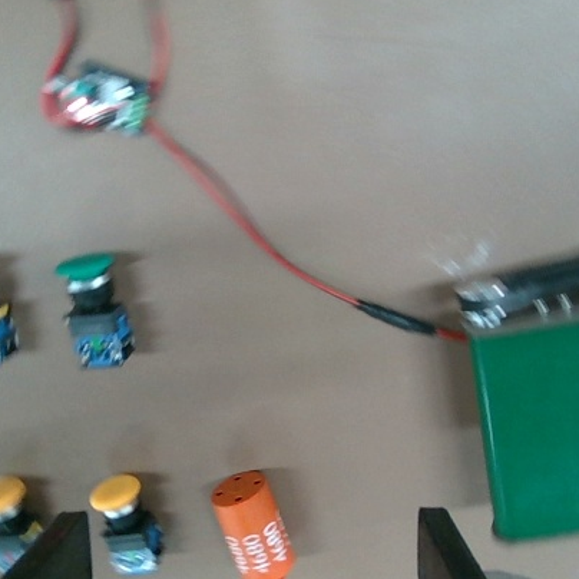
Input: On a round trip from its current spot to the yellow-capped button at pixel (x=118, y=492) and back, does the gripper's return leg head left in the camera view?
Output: no
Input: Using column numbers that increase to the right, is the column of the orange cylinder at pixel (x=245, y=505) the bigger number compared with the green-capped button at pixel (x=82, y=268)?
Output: yes
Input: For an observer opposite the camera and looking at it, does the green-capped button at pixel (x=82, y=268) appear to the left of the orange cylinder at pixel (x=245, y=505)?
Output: no
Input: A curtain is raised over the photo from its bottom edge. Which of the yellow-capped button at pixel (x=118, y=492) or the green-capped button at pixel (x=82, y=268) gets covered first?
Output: the yellow-capped button
